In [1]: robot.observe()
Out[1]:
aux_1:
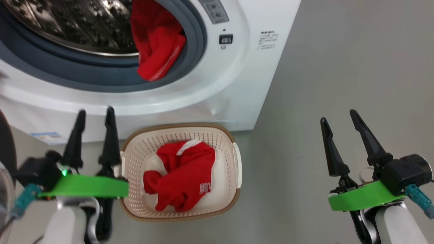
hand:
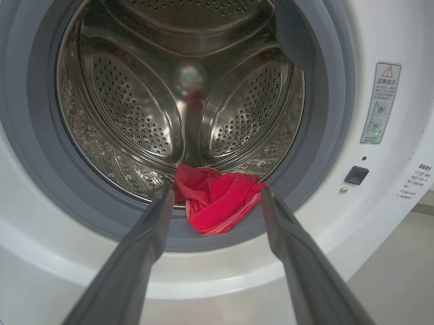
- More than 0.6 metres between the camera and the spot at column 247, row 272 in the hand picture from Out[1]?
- no
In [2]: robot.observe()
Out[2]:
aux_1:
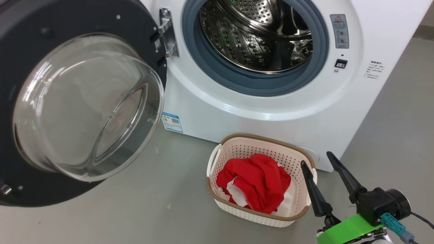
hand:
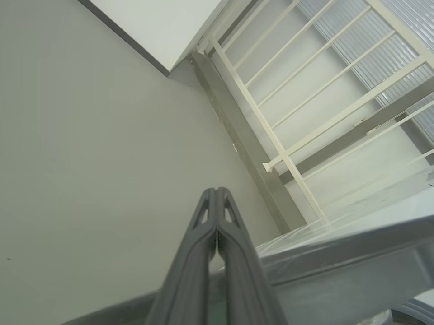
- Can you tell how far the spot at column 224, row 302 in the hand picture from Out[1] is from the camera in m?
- Estimated at 0.336 metres.
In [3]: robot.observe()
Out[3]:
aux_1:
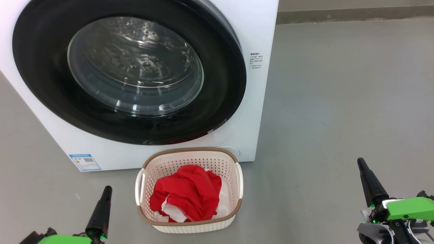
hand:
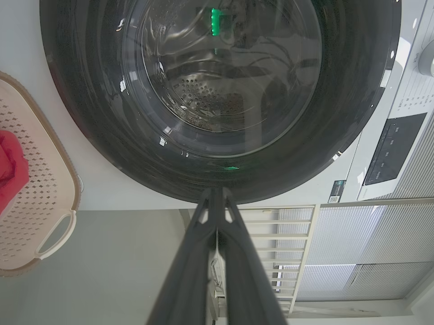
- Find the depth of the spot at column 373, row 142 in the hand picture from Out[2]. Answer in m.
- Somewhere near 0.972 metres.
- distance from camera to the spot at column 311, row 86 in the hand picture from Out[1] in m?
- Somewhere near 0.251 metres.
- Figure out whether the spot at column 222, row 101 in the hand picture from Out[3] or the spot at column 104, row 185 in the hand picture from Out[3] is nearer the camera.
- I'd say the spot at column 222, row 101 in the hand picture from Out[3].
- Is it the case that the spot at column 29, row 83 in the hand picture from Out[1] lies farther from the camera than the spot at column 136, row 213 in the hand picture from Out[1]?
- no
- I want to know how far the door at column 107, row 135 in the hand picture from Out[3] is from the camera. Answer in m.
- Depth: 0.394 metres.
